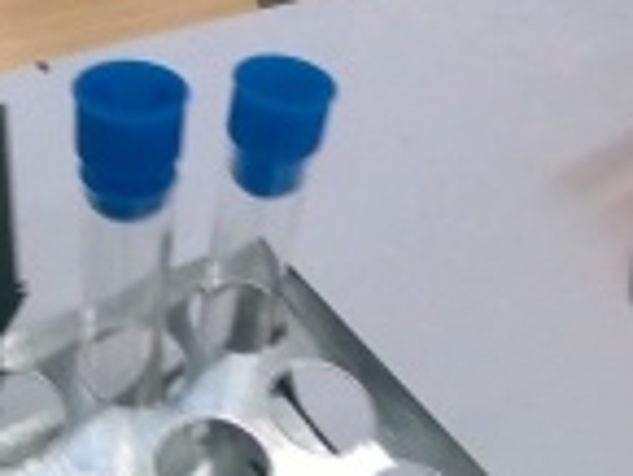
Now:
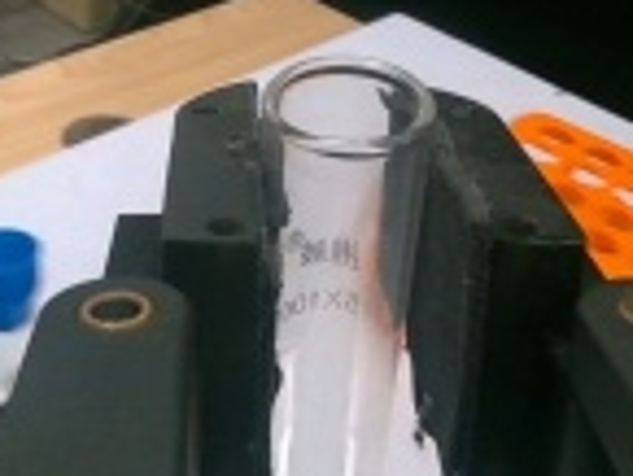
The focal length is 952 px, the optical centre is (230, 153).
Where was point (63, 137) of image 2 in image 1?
out of view
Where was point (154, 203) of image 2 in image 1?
[363, 84]
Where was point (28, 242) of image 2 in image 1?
[299, 77]
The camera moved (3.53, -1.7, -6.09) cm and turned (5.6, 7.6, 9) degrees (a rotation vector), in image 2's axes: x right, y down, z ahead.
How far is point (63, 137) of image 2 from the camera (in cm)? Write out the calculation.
Same point in image 1: out of view, so can't triangulate
Depth by eye ≈ 50.5 cm
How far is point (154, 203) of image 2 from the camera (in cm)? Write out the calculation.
Same point in image 1: (363, 84)
Lens distortion: small
With the camera's turn undone = (363, 84) rotated by (-5.6, -7.6, -9) degrees = (231, 167)
Parallax in x = 231 - 154 = 77 px
Pixels from centre = 231 - 230 = 1 px
Depth = (focal length × move right - pixels from centre × move ahead) / parallax = (952 × 3.53 - 1 × (-6.09)) / 77 = (3360.56 - (-6.09)) / 77 = 3366.65 / 77 = 43.7 cm
